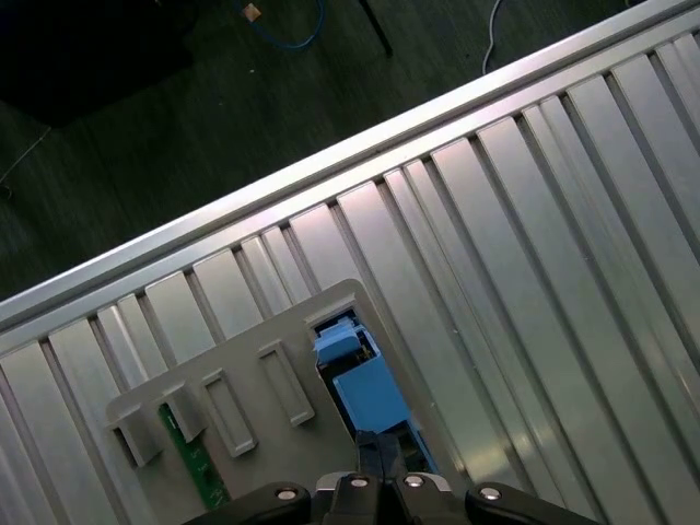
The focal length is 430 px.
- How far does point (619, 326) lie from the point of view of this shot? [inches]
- about 12.9 inches
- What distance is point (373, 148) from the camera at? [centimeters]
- about 33.1 centimeters
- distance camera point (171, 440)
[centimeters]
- about 30.8 centimeters
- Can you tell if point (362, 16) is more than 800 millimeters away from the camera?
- yes
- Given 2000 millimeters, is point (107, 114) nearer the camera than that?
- yes
